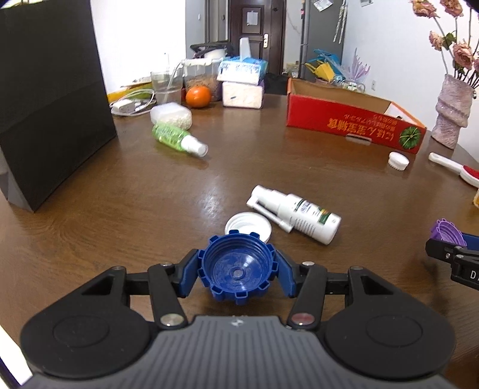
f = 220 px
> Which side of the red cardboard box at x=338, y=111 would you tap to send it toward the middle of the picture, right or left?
Right
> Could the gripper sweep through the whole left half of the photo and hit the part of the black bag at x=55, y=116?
Yes
